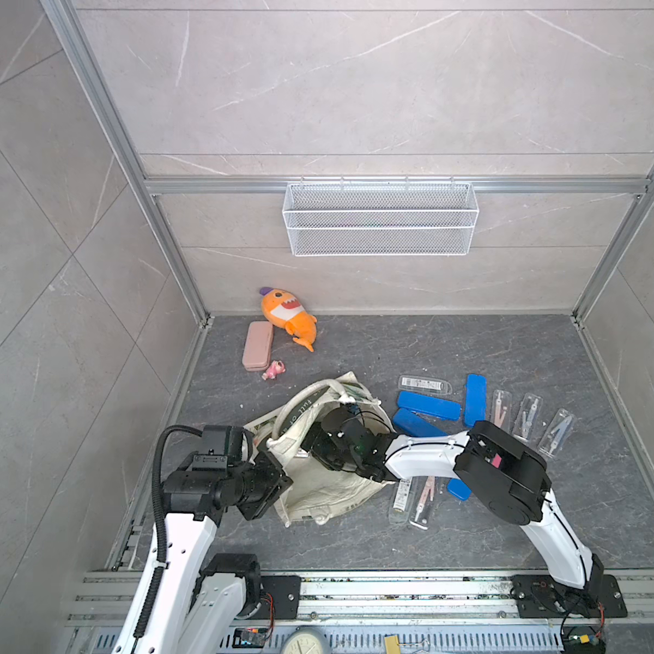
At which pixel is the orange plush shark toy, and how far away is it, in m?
(282, 309), 1.128 m
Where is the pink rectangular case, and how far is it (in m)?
(258, 345), 1.126 m
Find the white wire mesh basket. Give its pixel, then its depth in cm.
(375, 223), 90.1 cm
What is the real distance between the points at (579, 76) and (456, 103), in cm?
23.9
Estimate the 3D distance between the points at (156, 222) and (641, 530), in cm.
130.9
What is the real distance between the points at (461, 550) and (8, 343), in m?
0.872
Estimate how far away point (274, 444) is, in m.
0.717
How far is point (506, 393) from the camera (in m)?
1.041
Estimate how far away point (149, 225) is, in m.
0.988
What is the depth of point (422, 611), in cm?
74.3
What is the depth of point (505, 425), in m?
0.981
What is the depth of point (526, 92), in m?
0.800
